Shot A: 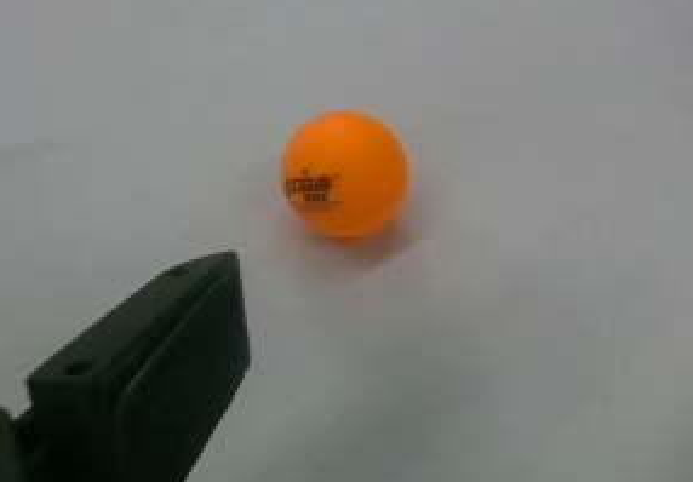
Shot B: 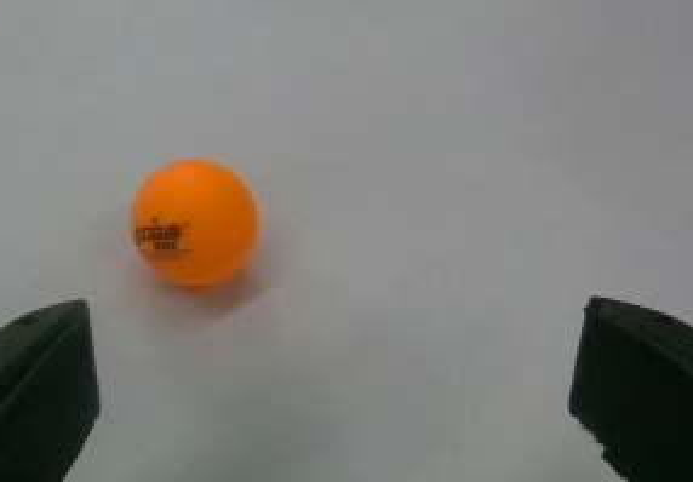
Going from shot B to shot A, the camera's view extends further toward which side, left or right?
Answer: Left.
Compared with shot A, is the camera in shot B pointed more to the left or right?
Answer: Right.
